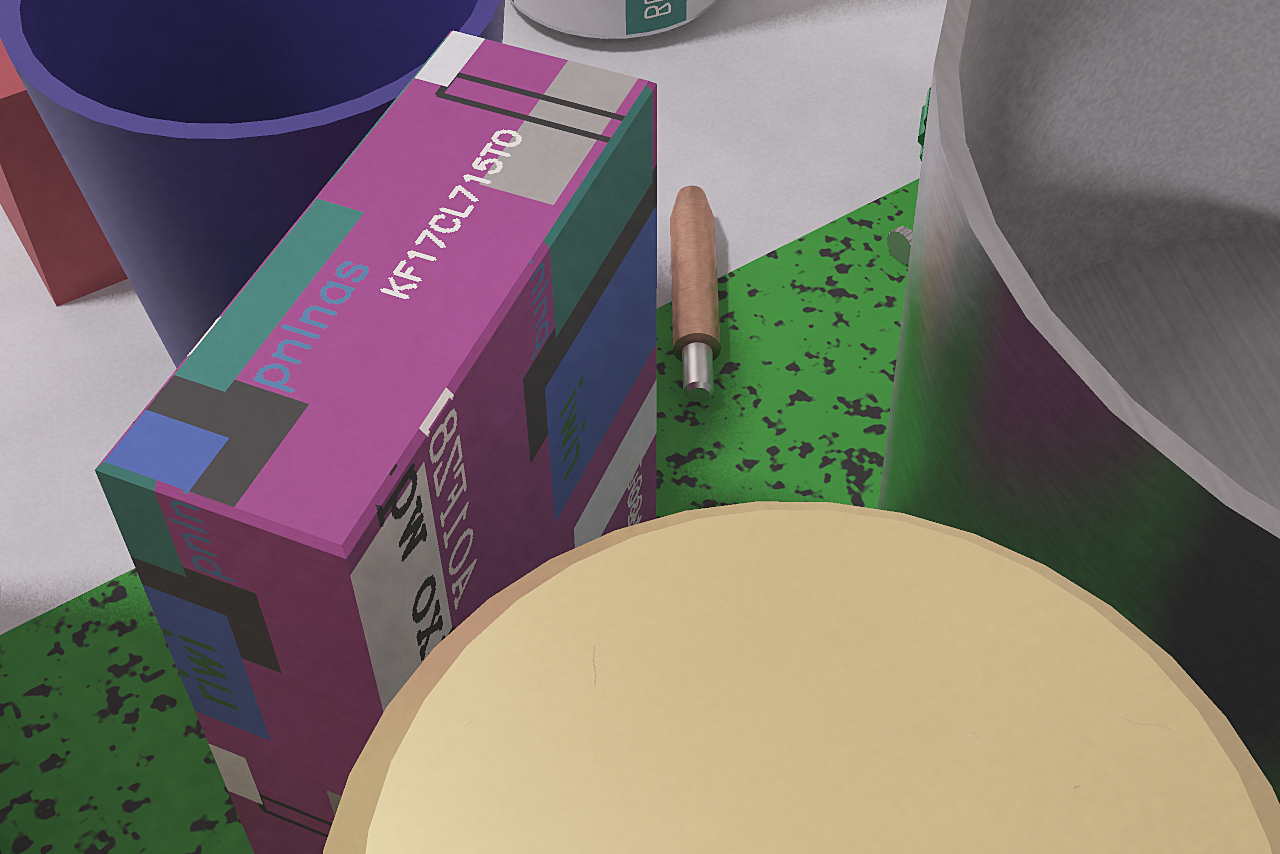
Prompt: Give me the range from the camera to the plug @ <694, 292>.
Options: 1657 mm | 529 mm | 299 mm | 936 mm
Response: 299 mm

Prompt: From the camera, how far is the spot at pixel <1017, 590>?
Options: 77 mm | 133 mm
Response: 133 mm

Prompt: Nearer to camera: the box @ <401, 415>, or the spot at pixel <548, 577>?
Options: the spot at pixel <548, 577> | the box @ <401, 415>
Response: the spot at pixel <548, 577>

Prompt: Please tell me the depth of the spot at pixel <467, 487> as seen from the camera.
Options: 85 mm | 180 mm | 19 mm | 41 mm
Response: 180 mm

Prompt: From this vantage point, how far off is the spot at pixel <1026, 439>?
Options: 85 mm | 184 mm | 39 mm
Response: 184 mm

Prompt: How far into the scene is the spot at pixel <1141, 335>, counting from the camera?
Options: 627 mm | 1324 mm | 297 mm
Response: 297 mm

